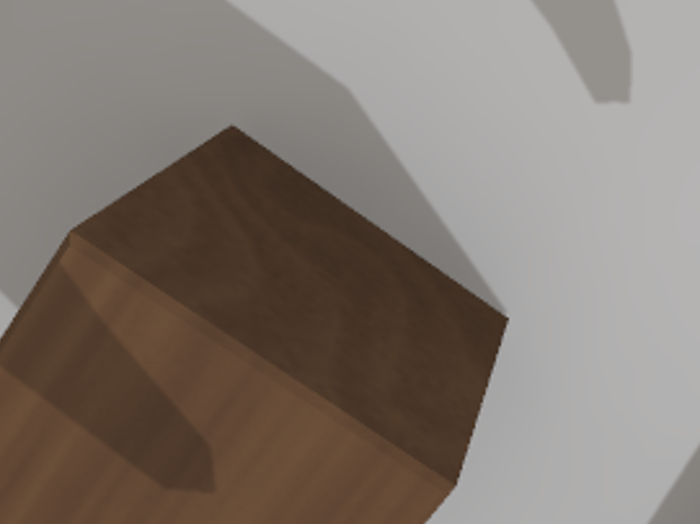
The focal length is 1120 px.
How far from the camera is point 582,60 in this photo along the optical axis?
179mm

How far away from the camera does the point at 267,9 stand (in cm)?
19.0

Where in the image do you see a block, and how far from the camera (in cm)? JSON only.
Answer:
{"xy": [202, 427], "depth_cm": 15.2}

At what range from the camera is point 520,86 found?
18.4cm

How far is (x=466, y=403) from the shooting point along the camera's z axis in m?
0.166
